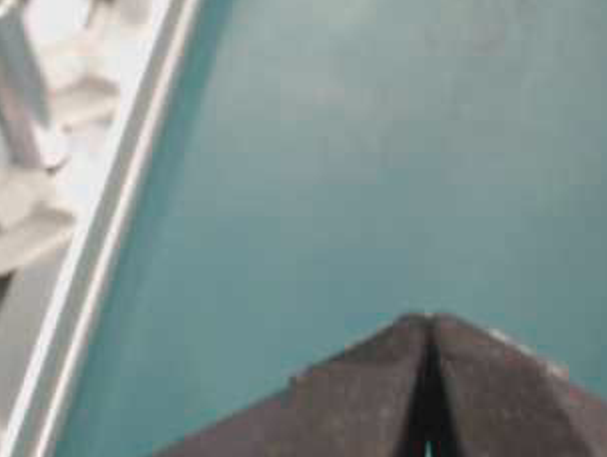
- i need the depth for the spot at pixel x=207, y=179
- Approximately 297 millimetres
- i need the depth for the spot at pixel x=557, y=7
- Approximately 320 millimetres
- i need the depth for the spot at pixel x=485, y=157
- Approximately 300 millimetres
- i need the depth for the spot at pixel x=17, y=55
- Approximately 230 millimetres
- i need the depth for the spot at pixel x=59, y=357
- Approximately 255 millimetres
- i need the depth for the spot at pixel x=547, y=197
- Approximately 295 millimetres
